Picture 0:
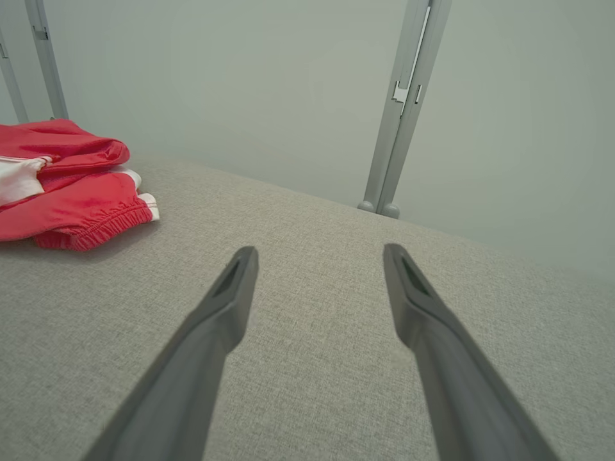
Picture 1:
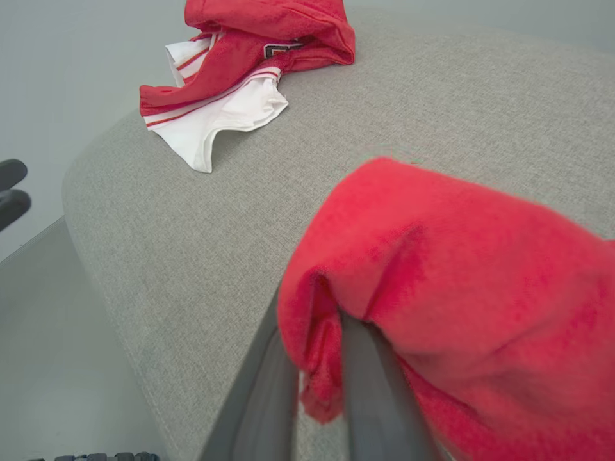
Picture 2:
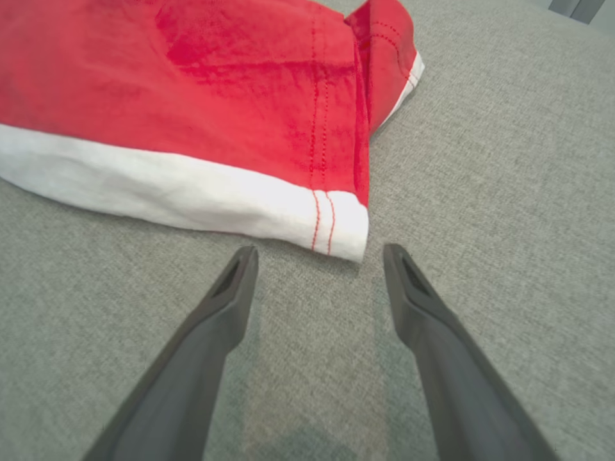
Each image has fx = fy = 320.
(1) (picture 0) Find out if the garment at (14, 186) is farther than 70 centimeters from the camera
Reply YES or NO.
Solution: NO
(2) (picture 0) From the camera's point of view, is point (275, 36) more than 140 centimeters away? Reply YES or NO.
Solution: NO
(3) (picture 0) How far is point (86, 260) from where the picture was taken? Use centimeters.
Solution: The depth is 25.9 centimeters.
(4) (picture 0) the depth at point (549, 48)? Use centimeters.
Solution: Roughly 48.1 centimeters from the viewpoint.
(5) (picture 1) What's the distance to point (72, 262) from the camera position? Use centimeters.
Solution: Looks like 67.3 centimeters.
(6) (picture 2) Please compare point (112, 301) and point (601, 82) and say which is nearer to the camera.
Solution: Point (112, 301) is closest.
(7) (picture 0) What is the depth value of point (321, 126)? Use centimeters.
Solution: Approximately 65.7 centimeters.
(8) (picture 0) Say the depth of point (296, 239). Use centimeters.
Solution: Close to 31.9 centimeters.
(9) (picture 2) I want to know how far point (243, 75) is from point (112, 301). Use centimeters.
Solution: Approximately 10.6 centimeters.
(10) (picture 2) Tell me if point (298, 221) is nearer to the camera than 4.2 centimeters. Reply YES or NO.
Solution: NO
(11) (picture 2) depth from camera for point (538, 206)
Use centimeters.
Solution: Estimated at 12.4 centimeters.
